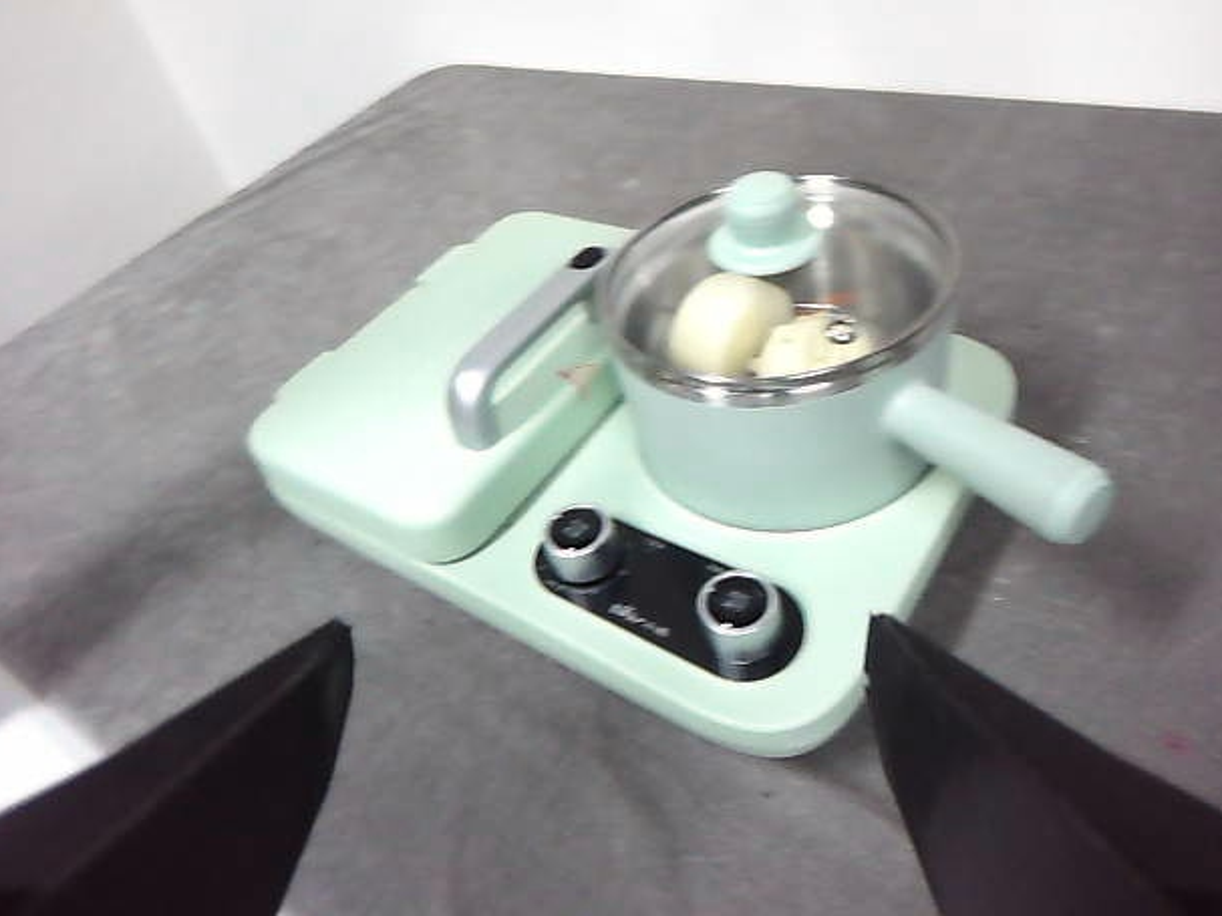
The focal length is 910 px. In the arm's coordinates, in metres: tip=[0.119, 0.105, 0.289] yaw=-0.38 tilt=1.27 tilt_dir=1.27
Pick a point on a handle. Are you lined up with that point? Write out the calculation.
Handle: pixel (995, 458)
Spot straight below the gripper: below the image
Gap right in the image ≈ 0.109 m
Gap up in the image ≈ 0.182 m
Image right, in the arm's axes = (cos(yaw), sin(yaw)) = (cos(-0.38), sin(-0.38)) = (0.929, -0.371)
Image up, in the arm's axes = (-sin(yaw), cos(yaw)) = (0.371, 0.929)
Move = gap right × image right + gap up × image up = 0.109 × (0.929, -0.371) + 0.182 × (0.371, 0.929) = (0.169, 0.129) m
Goal = tip + move = (0.119, 0.105) + (0.169, 0.129) = (0.288, 0.234) m
Length of the move = √(0.169² + 0.129²) = 0.213 m
Lined up (within 0.02 m)? 0.213 ≥ 0.02, so no
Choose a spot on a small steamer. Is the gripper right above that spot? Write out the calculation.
Small steamer: pixel (782, 433)
Spot straight below the gripper: below the image
Gap right in the image ≈ 0.035 m
Gap up in the image ≈ 0.210 m
Image right, in the arm's axes = (cos(yaw), sin(yaw)) = (cos(-0.38), sin(-0.38)) = (0.929, -0.371)
Image up, in the arm's axes = (-sin(yaw), cos(yaw)) = (0.371, 0.929)
Move = gap right × image right + gap up × image up = 0.035 × (0.929, -0.371) + 0.210 × (0.371, 0.929) = (0.110, 0.182) m
Goal = tip + move = (0.119, 0.105) + (0.110, 0.182) = (0.229, 0.287) m
Length of the move = √(0.110² + 0.182²) = 0.213 m
Lined up (within 0.02 m)? 0.213 ≥ 0.02, so no
